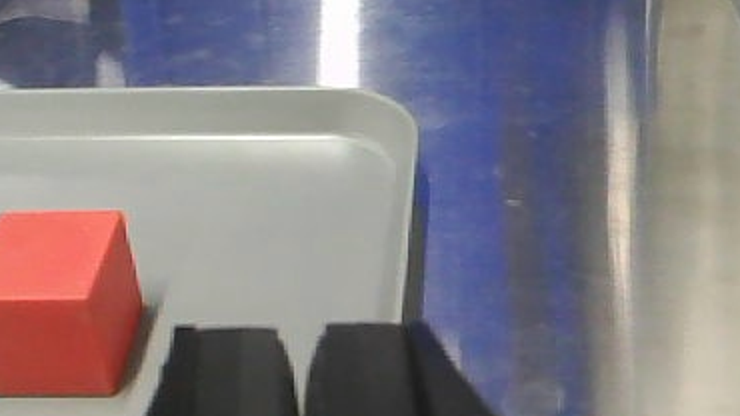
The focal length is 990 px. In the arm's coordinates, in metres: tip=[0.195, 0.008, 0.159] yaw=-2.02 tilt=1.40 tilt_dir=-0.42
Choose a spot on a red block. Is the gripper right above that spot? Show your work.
Red block: at (51, 305)
Going straight down, the gripper lands at: (302, 368)
Offset right in the image ≈ -0.074 m
Offset up in the image ≈ 0.100 m
Image right, in the arm's axes = (cos(yaw), sin(yaw)) = (cos(-2.02), sin(-2.02)) = (-0.434, -0.901)
Image up, in the arm's axes = (-sin(yaw), cos(yaw)) = (0.901, -0.434)
Move = offset right × image right + offset up × image up = -0.074 × (-0.434, -0.901) + 0.100 × (0.901, -0.434) = (0.122, 0.023) m
Goal = tip + move = (0.195, 0.008) + (0.122, 0.023) = (0.317, 0.031) m
Length of the move = √(0.122² + 0.023²) = 0.124 m
Lined up (within 0.02 m)? 0.124 ≥ 0.02, so no
